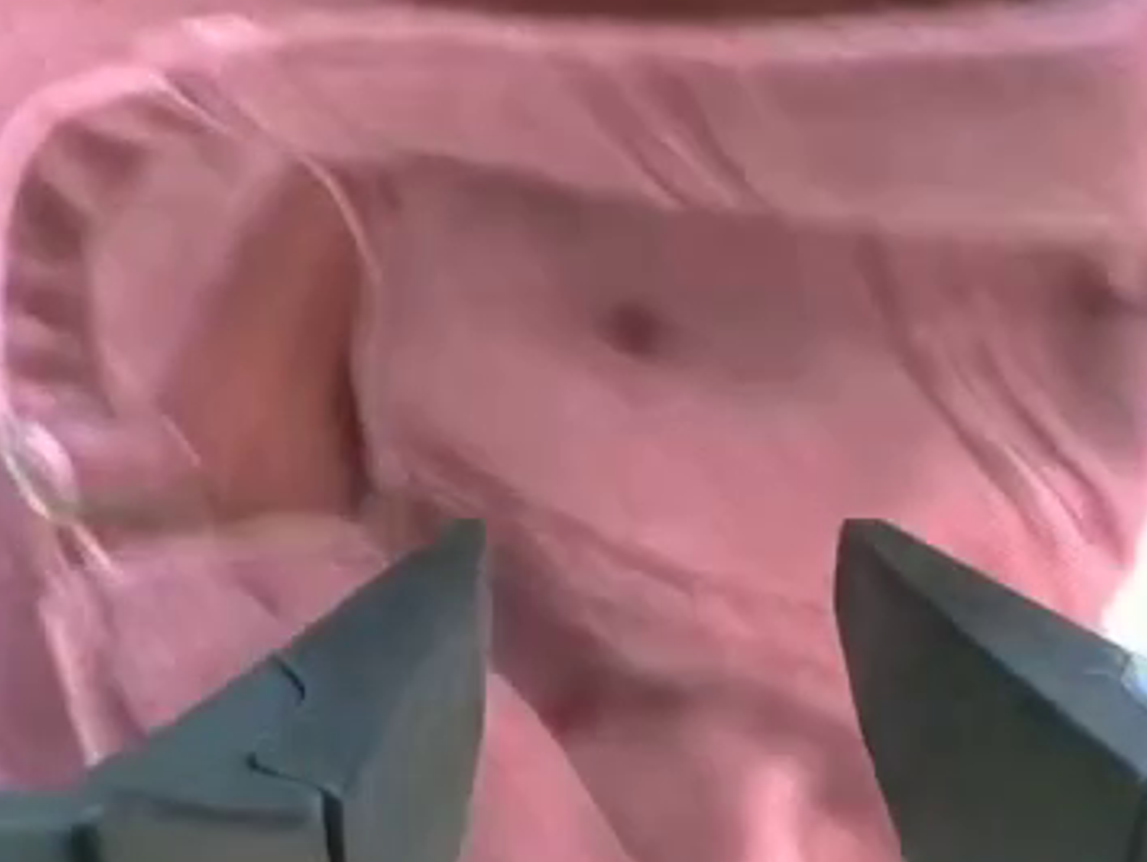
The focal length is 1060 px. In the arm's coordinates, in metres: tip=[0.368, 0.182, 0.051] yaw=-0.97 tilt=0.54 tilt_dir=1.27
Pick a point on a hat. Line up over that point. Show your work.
Hat: pixel (591, 306)
Where the gripper would land: (749, 558)
Offset right in the image ≈ -0.020 m
Offset up in the image ≈ 0.033 m
Image right, in the arm's axes = (cos(yaw), sin(yaw)) = (cos(-0.97), sin(-0.97)) = (0.565, -0.825)
Image up, in the arm's axes = (-sin(yaw), cos(yaw)) = (0.825, 0.565)
Move = offset right * image right + offset up * image up = -0.020 * (0.565, -0.825) + 0.033 * (0.825, 0.565) = (0.016, 0.035) m
Goal = tip + move = (0.368, 0.182) + (0.016, 0.035) = (0.384, 0.217) m
Distance to move = sqrt(0.016^2 + 0.035^2) = 0.038 m
Already lined up (within 0.02 m)? 0.038 >= 0.02, so no
